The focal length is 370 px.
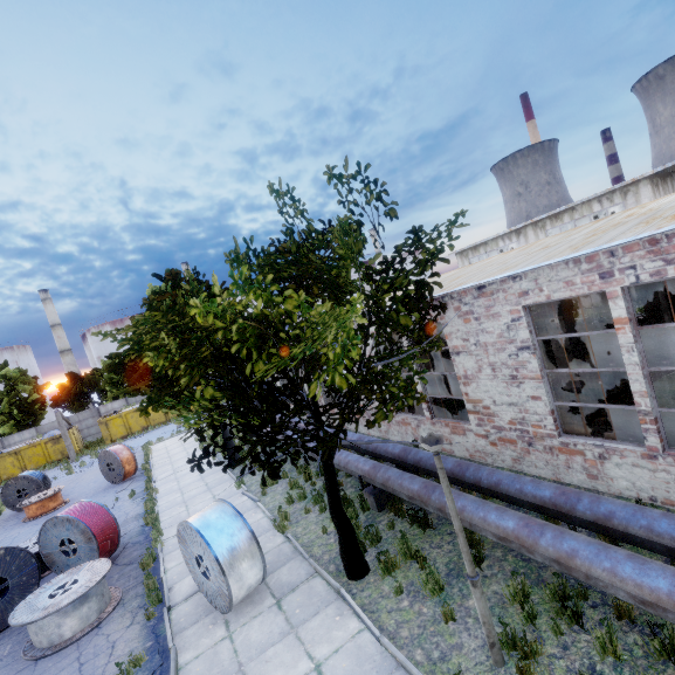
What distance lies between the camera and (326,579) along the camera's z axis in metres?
7.80

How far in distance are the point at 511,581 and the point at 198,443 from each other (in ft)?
75.2

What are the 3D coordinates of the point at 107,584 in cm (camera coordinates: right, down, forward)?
(-595, 640, 979)

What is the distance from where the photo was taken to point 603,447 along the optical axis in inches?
298

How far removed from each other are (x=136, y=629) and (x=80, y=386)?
150 ft

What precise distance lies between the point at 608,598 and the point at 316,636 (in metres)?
4.77

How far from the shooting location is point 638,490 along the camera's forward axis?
23.7 feet

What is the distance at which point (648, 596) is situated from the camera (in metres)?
4.20

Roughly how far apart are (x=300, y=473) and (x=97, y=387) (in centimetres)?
4377

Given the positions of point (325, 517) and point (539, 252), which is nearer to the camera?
point (539, 252)

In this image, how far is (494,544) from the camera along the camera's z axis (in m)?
7.35

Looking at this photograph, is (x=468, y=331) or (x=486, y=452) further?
(x=486, y=452)

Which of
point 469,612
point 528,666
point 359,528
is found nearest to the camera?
point 528,666

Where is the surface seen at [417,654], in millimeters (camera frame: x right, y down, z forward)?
(1219, 4829, 5613)

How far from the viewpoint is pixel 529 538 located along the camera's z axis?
558 cm

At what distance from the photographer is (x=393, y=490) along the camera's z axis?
342 inches

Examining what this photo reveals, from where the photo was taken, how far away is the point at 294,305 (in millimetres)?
4952

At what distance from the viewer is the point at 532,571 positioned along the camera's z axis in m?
6.41

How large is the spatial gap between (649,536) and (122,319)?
80.4m

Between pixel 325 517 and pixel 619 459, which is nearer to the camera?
pixel 619 459

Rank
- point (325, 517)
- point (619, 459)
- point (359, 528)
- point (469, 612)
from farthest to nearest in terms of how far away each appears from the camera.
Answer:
point (325, 517) > point (359, 528) > point (619, 459) > point (469, 612)

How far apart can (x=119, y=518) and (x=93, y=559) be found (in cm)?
474

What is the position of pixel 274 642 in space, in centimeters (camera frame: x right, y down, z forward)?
(-113, 551, 672)
